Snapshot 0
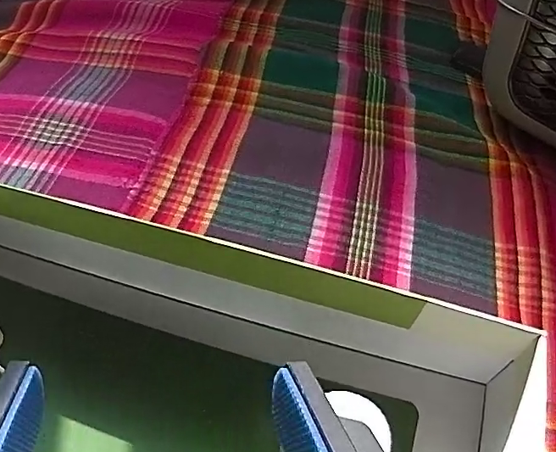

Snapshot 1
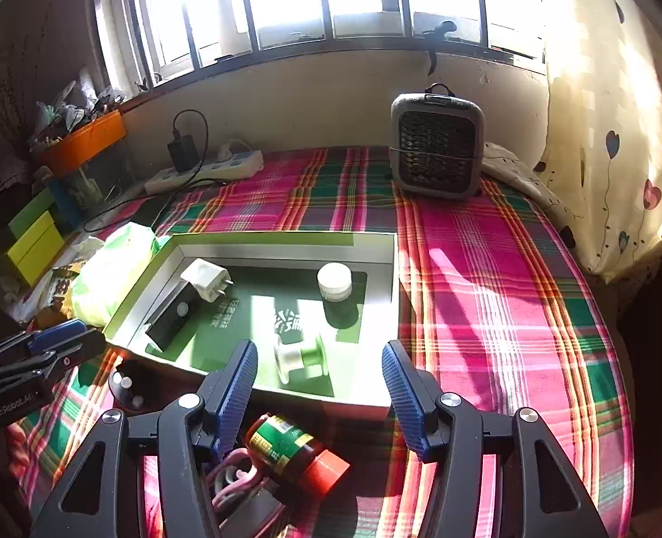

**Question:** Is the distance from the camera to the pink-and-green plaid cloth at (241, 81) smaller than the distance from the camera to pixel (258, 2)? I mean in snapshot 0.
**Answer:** yes

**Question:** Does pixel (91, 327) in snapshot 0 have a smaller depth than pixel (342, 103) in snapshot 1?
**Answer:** yes

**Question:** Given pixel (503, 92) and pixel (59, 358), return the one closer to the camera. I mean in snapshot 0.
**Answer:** pixel (59, 358)

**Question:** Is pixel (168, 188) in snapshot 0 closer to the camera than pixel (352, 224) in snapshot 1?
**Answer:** yes

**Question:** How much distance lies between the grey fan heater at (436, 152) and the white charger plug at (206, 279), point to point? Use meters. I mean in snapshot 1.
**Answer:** 0.293 metres

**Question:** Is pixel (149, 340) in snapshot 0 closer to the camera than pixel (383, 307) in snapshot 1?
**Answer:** yes

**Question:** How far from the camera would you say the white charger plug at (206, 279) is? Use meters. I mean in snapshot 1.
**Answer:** 0.240 metres

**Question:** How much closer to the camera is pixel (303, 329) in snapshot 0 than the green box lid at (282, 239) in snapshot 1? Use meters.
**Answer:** 0.104 metres

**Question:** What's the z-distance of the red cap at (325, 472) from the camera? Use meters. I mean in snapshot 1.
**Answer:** 0.116 metres

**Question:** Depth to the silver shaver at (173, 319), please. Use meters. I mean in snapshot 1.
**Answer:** 0.217 metres

